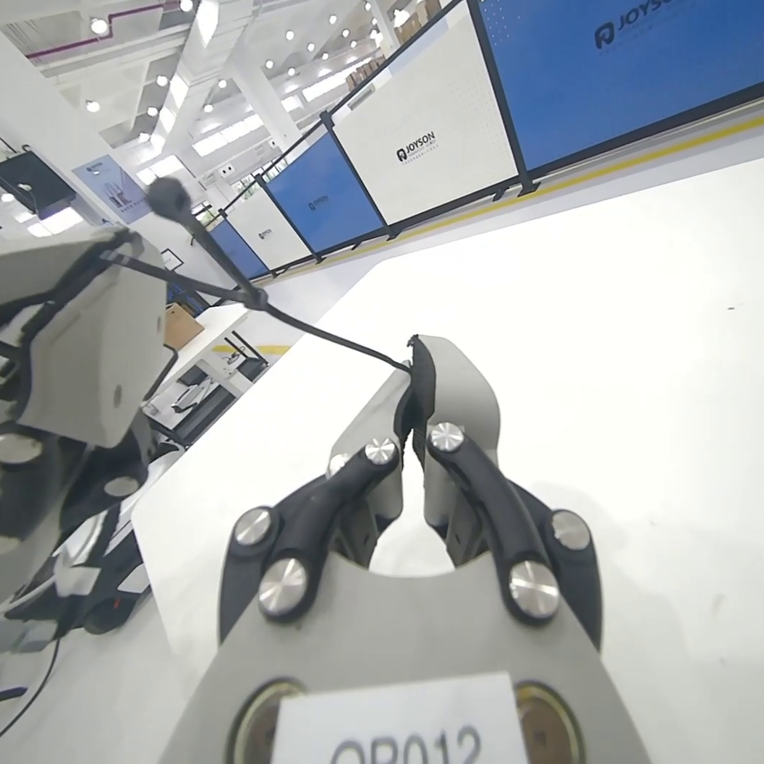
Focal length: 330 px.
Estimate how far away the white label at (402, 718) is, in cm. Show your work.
Real size ≈ 3.2 cm
Opposite edges: (278, 718), (517, 718)
Size in pixels = 517 - 278 = 239 px
Distance = focal length × real size / size in pixels = 330 × 3.2 / 239 = 4.4 cm
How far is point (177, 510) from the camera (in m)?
0.367
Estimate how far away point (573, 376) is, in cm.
24.2
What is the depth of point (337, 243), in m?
3.491
